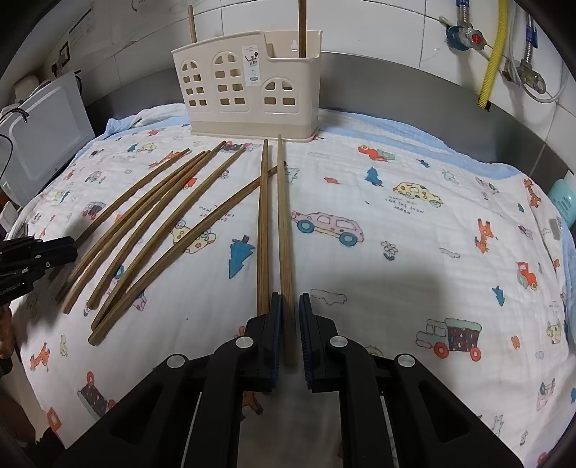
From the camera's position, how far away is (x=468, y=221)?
0.544ft

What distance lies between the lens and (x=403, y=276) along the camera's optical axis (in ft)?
0.446

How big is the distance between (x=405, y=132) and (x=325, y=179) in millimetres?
203

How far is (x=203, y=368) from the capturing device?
0.228 feet

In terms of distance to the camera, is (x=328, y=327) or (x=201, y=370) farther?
(x=328, y=327)

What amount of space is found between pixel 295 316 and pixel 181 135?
320mm

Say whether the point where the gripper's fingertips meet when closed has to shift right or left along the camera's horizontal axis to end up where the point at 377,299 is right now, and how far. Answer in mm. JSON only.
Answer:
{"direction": "right", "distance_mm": 55}

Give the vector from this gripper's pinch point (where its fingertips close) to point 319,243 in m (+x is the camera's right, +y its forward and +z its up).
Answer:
(0.021, 0.026, 0.037)

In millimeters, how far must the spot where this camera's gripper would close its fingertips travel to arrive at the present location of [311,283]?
20

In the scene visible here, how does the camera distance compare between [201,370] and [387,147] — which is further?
[387,147]

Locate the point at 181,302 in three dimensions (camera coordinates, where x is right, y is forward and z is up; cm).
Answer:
(-6.8, 12.8, -3.7)

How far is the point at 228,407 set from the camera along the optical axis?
50mm

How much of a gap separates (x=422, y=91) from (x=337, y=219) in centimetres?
27.9

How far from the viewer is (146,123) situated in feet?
1.164

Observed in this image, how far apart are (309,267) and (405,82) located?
0.319 meters

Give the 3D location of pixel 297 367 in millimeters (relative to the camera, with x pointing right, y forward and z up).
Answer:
(6, 105, -65)

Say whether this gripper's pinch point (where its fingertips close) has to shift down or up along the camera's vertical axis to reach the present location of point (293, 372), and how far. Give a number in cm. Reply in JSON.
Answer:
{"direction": "down", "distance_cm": 3.1}

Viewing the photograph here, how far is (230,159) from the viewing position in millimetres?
221

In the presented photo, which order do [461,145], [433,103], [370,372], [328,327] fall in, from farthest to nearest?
[461,145]
[433,103]
[328,327]
[370,372]

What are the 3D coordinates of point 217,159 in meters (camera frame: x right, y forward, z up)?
(-0.079, 0.232, 0.098)

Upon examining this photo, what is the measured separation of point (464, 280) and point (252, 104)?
0.924 feet

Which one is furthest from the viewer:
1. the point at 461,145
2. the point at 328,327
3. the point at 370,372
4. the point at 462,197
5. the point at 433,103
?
the point at 461,145

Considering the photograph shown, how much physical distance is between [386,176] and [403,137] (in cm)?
13.3

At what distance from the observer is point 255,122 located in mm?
244

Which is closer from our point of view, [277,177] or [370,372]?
[370,372]

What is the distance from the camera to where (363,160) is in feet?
0.737

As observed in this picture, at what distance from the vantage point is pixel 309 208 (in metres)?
0.176
